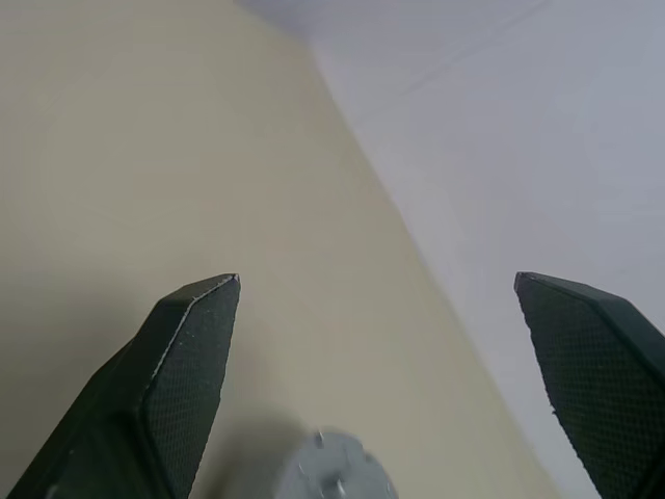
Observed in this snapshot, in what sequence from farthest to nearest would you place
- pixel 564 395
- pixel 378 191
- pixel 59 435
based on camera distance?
pixel 378 191 → pixel 564 395 → pixel 59 435

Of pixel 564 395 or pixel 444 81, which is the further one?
pixel 444 81

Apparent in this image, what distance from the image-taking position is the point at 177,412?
0.065 meters

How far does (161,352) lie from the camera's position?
0.062 meters

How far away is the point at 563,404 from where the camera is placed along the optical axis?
78 mm

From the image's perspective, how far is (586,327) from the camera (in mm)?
73

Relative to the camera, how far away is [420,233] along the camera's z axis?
582 millimetres

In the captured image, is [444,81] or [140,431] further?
[444,81]

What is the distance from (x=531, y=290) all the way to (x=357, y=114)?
0.535 metres

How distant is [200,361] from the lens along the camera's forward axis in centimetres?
7.5

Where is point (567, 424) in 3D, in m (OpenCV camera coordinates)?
(0.044, 0.033, 0.077)

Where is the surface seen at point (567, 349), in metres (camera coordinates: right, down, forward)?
(0.045, 0.019, 0.078)

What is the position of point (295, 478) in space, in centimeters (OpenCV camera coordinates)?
(-1.3, 7.5, 13.4)

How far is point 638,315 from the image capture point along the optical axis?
2.80 inches

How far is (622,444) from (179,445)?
2.75 inches

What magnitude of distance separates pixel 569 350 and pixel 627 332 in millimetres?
12

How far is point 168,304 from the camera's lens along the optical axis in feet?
0.241

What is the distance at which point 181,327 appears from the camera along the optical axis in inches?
2.67

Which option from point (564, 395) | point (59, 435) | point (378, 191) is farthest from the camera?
point (378, 191)

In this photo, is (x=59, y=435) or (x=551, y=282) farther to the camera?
(x=551, y=282)

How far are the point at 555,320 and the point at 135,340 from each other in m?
0.079

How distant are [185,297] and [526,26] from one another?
1.969 ft

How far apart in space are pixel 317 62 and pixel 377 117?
113 millimetres
